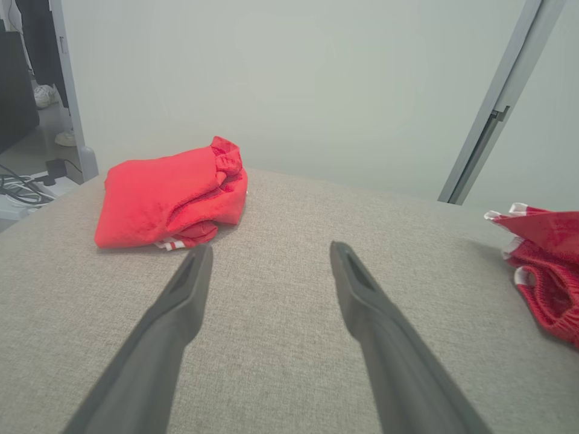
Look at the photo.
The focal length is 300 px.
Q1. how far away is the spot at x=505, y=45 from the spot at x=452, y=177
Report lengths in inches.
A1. Approx. 11.7 in

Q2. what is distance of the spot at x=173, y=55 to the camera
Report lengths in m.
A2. Approx. 0.639 m

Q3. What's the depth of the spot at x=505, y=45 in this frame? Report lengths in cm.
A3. Approx. 59.5 cm

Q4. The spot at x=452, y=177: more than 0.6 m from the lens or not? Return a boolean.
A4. True

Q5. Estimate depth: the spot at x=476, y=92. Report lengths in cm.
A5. Approx. 64.3 cm

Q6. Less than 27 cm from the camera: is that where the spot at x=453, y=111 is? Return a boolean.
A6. False

